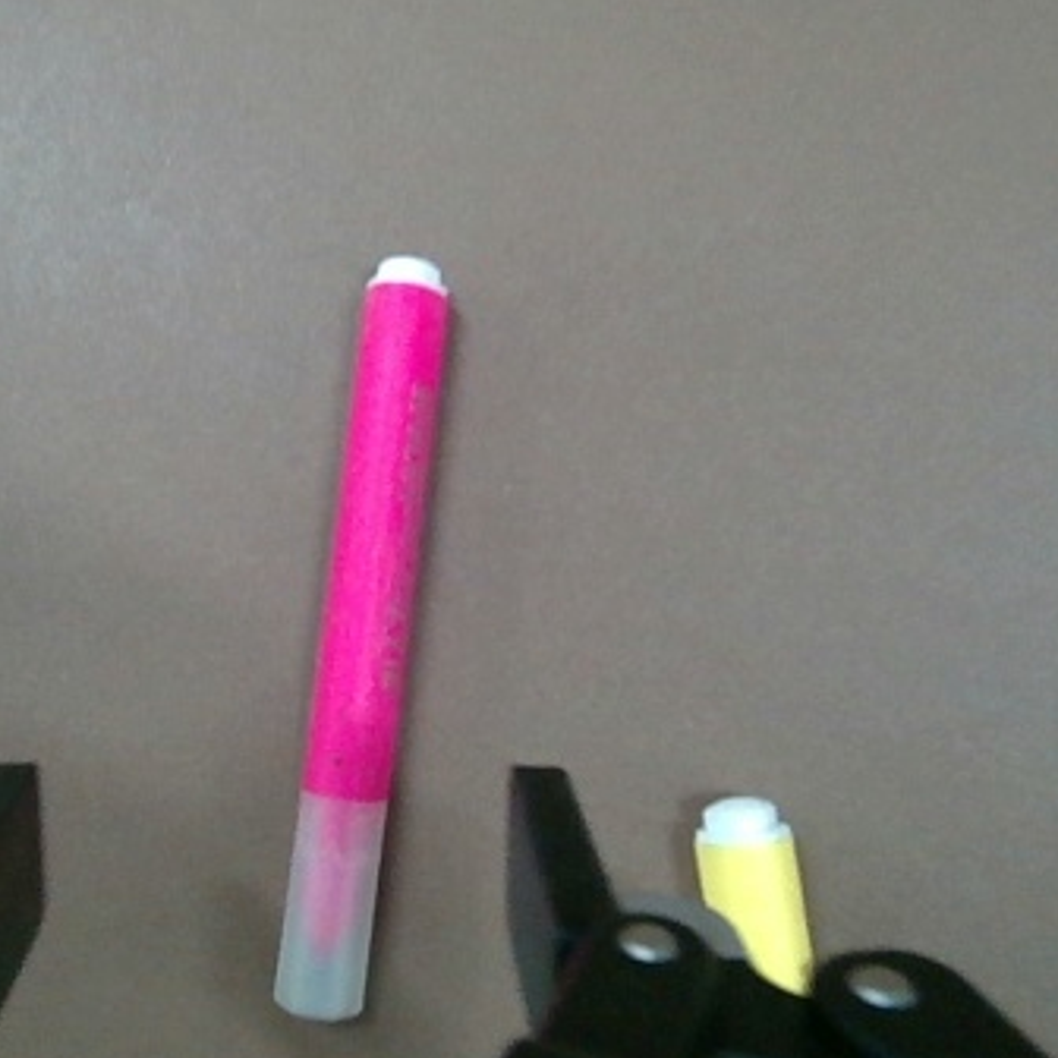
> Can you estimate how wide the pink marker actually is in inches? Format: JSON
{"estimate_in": 0.6}
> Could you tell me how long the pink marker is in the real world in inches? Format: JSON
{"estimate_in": 5.2}
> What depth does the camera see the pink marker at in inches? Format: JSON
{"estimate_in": 8.4}
